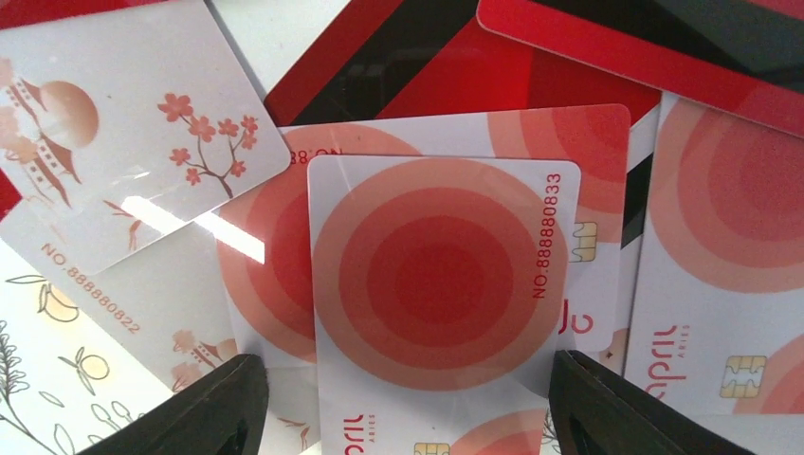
- After turning the printed photo 360 degrees, which side of the ringed card near x=442, y=231 is the red card near x=657, y=42 on, right or left?
= right
- Rotating the image by a full turn, which half holds the red card near x=657, y=42, right or left?
= right
- Printing this photo line by line beginning at the top, would the red card near x=657, y=42 start printing later than the ringed card near x=442, y=231?
= no
